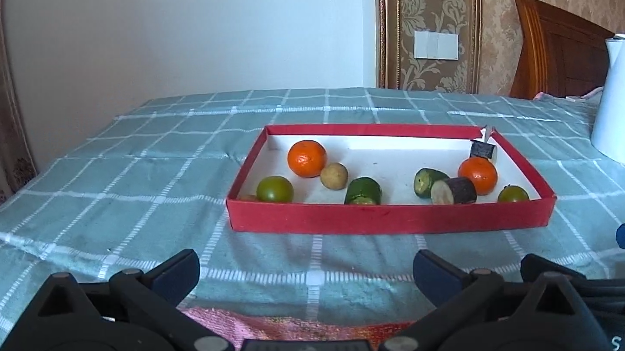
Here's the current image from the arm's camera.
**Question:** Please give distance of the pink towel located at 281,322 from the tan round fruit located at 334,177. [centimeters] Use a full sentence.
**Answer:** Taking depth into account, the pink towel located at 281,322 and the tan round fruit located at 334,177 are 17.0 centimeters apart.

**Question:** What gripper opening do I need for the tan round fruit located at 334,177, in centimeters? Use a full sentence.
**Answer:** The tan round fruit located at 334,177 is roughly 2.8 centimeters across.

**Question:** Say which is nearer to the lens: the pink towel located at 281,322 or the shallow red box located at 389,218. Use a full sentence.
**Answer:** Measured from the camera, the closer of the pink towel located at 281,322 and the shallow red box located at 389,218 is the pink towel.

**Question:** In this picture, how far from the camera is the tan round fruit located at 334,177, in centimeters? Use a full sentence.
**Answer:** Relative to the camera, the tan round fruit located at 334,177 sits at a depth of 32.5 centimeters.

